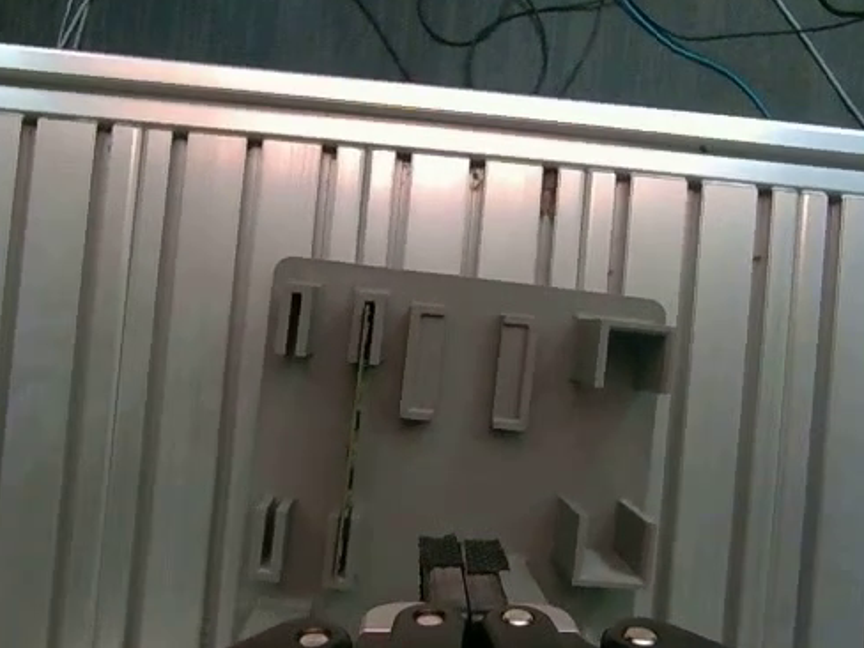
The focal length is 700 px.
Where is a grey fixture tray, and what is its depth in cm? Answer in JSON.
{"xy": [509, 393], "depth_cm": 35.7}
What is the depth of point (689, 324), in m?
0.38
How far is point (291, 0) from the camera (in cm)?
121.5
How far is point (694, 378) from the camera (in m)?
0.38
